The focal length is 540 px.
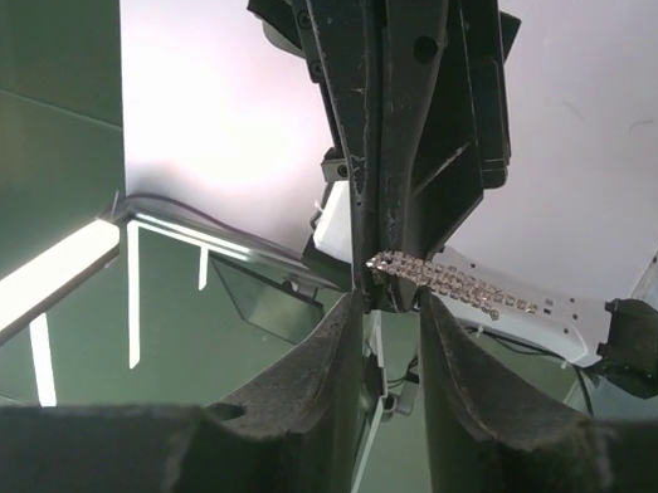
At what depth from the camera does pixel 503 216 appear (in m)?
0.851

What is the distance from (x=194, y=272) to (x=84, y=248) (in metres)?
0.398

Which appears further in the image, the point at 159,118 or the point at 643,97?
the point at 159,118

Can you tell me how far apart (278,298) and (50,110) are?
0.694 m

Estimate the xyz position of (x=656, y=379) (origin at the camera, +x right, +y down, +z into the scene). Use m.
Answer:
(0.330, 0.135, 0.512)

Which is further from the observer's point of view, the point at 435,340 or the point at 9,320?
the point at 9,320

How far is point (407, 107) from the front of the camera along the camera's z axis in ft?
0.530

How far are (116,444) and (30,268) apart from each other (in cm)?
92.0

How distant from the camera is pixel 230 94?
88.1 cm

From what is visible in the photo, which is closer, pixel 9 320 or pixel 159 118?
pixel 9 320

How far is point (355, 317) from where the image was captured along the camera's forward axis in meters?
0.122

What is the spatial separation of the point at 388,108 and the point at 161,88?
2.754ft

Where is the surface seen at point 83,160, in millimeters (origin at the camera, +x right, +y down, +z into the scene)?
(-541, -193, 1277)

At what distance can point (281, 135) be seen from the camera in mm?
889

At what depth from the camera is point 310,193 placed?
0.928m

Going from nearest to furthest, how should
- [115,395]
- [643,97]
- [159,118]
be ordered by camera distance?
[643,97] < [159,118] < [115,395]

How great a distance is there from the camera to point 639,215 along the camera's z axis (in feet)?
2.541

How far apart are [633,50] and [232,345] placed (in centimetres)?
109.5

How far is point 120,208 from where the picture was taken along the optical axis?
1.019 m

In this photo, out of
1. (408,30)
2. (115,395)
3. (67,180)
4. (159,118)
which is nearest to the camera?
(408,30)

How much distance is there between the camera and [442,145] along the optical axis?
191 millimetres

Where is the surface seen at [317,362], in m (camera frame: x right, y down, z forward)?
(-0.002, 0.020, 0.094)

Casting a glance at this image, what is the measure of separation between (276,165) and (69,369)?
1.122 meters
